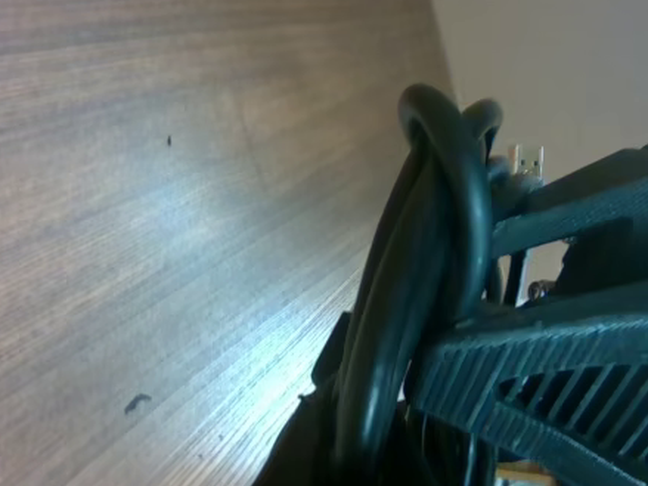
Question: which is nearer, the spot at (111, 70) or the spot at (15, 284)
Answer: the spot at (15, 284)

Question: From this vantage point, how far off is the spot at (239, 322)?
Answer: about 39.5 cm

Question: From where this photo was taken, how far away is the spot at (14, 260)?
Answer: about 27.5 cm

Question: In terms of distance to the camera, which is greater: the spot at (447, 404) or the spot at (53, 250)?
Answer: the spot at (53, 250)

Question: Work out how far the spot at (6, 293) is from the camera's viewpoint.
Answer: about 27.1 cm

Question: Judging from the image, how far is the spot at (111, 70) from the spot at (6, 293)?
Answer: about 15.7 cm

